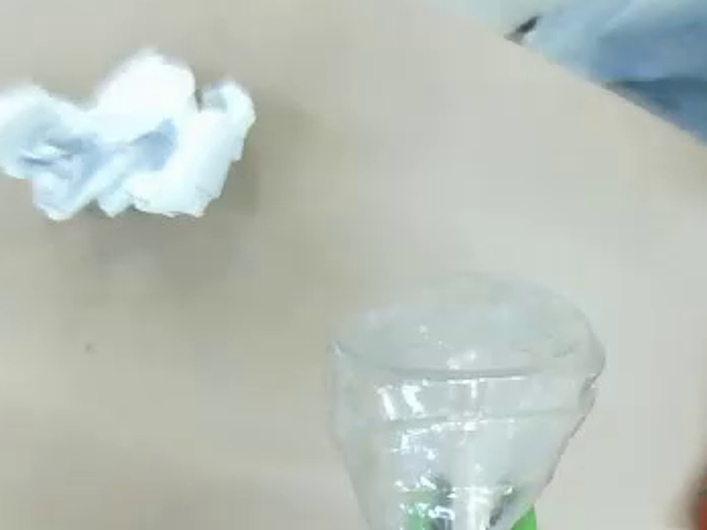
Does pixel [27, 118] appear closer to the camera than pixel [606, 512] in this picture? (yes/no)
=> yes
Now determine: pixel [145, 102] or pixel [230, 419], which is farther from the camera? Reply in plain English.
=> Pixel [230, 419] sits farther back.
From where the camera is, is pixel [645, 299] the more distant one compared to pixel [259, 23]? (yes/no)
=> yes
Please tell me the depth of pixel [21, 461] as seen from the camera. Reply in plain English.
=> Roughly 9.9 inches.
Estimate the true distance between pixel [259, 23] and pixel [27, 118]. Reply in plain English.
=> Around 3.2 inches, point to point.
